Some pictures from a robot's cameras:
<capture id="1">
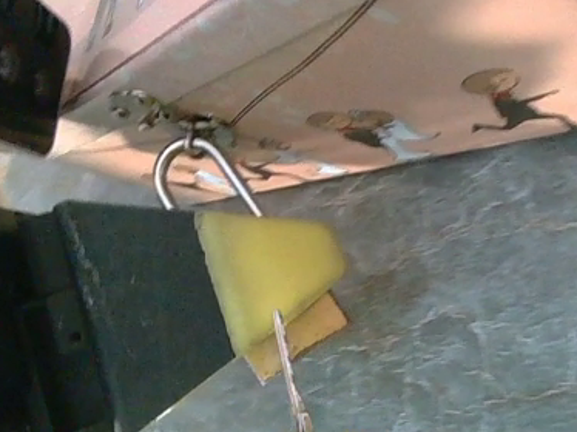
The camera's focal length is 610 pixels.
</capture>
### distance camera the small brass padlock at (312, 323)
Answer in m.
about 0.163 meters

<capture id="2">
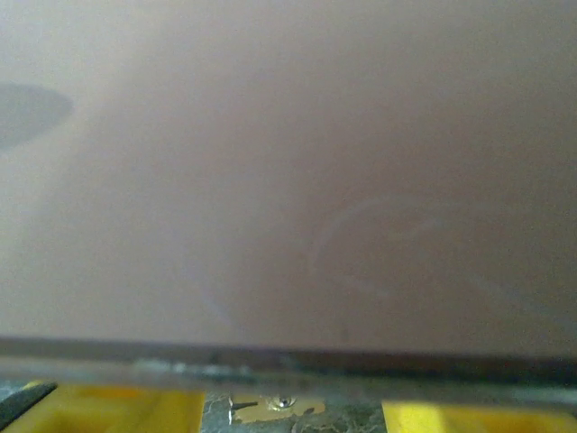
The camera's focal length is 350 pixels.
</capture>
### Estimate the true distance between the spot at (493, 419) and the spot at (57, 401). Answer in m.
about 0.075 meters

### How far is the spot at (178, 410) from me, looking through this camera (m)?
about 0.072 meters

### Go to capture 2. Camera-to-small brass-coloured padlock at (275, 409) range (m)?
about 0.104 meters

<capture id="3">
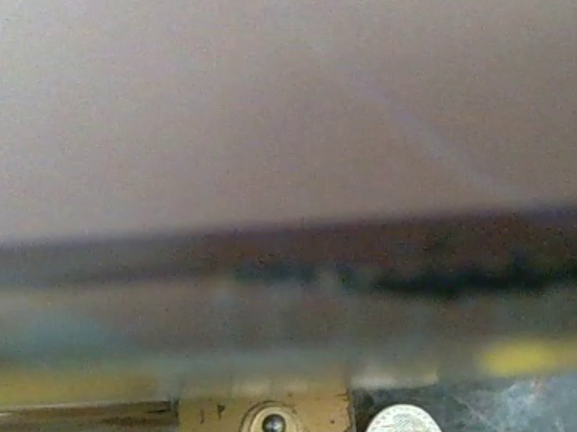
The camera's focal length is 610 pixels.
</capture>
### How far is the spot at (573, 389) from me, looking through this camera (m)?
about 0.091 meters

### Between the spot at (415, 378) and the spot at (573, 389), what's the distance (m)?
about 0.025 meters

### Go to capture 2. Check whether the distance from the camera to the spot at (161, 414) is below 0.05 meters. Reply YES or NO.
NO

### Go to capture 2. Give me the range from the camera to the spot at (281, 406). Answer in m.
about 0.103 meters

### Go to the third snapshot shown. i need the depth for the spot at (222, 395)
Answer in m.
about 0.081 meters

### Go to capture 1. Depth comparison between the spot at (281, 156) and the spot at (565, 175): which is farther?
the spot at (281, 156)

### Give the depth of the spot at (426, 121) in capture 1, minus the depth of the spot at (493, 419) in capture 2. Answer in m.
0.093 meters

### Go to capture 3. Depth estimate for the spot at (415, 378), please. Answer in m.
about 0.095 meters

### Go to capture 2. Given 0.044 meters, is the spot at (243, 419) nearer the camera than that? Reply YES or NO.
NO

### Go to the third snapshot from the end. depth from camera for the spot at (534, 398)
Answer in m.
about 0.138 meters

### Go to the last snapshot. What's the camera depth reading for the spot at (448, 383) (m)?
about 0.095 meters

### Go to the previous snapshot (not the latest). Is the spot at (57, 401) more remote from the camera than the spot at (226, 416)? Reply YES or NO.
NO

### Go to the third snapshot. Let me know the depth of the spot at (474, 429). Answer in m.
about 0.092 meters

